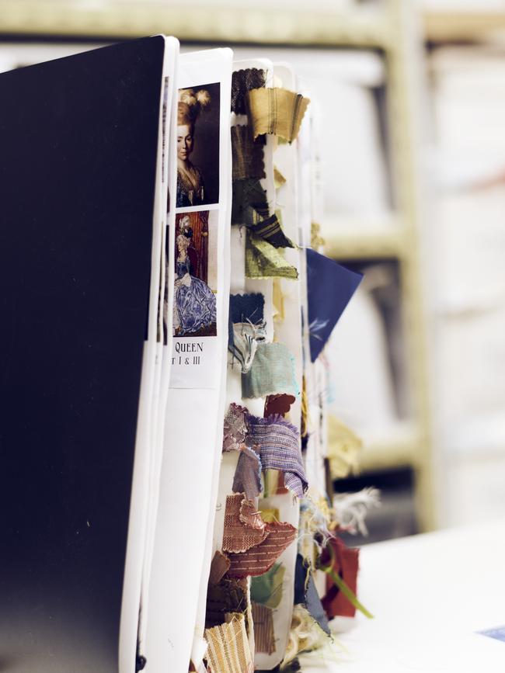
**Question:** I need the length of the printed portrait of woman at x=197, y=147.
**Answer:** Around 0.056 m, longest side.

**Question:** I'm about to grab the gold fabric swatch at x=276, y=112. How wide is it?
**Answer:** Something like 0.027 m.

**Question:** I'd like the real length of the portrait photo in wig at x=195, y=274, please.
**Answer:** I'd guess 0.061 m.

